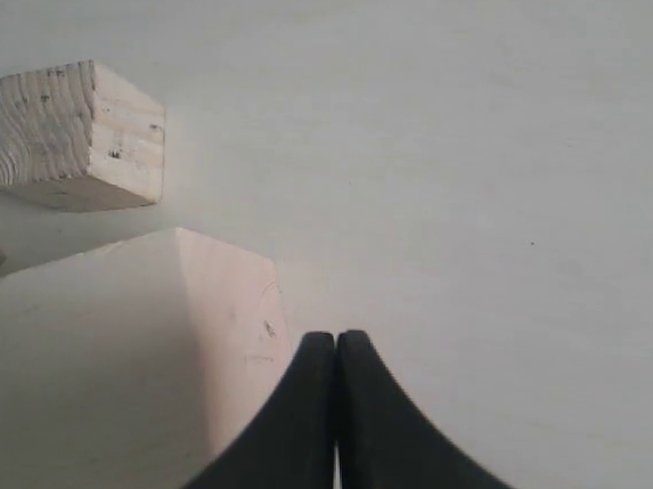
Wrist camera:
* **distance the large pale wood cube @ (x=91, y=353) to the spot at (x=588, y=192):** 18.2 cm
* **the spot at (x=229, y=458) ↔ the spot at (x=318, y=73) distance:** 20.9 cm
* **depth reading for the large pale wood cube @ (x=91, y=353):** 17.2 cm
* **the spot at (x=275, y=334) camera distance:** 22.3 cm
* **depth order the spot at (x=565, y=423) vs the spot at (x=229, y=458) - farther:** the spot at (x=565, y=423)
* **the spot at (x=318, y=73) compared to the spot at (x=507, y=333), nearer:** the spot at (x=507, y=333)
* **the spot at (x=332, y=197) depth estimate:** 24.1 cm
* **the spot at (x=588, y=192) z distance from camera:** 21.2 cm
